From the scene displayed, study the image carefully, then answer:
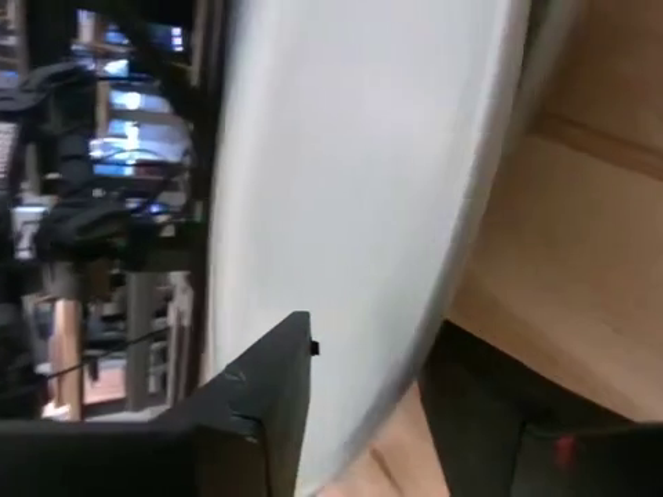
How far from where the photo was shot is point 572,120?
4.96 inches

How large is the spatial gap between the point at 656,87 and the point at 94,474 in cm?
13.4

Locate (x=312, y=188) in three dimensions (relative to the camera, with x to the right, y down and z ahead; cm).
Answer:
(-0.9, -2.7, 20.4)

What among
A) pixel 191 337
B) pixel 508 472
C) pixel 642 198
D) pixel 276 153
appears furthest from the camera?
pixel 191 337

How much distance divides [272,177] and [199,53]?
207 mm

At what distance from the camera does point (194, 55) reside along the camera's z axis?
1.287 feet

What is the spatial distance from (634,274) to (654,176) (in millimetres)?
24

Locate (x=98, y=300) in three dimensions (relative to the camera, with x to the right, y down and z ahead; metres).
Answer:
(-0.218, 0.049, 0.416)

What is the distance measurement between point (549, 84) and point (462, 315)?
0.267 ft

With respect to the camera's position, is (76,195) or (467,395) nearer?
(467,395)

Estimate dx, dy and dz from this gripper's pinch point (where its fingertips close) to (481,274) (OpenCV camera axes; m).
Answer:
(0.043, -0.011, 0.047)

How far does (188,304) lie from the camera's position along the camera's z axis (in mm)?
488

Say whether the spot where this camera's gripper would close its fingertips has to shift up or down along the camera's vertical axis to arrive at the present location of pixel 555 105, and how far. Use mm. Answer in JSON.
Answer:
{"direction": "up", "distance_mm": 62}

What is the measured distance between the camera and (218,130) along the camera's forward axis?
1.309 feet

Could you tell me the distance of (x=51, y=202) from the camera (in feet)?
1.412

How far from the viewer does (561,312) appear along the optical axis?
0.129 m

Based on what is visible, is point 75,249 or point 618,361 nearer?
point 618,361

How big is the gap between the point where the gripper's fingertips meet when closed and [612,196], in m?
0.072

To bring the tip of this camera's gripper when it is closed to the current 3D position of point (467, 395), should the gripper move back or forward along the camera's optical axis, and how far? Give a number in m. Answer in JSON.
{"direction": "back", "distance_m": 0.030}

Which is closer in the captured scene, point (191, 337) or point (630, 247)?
point (630, 247)

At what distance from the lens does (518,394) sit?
0.217 feet

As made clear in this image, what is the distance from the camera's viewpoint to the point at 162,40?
0.371 meters

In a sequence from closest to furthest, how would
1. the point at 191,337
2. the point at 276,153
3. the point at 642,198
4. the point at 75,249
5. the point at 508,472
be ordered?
the point at 508,472
the point at 642,198
the point at 276,153
the point at 75,249
the point at 191,337

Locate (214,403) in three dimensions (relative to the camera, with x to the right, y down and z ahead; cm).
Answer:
(-1.6, 2.1, 6.1)

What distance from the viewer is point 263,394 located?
2.50 inches

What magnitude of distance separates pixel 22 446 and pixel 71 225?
43.1cm

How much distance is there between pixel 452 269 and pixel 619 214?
2.43 inches
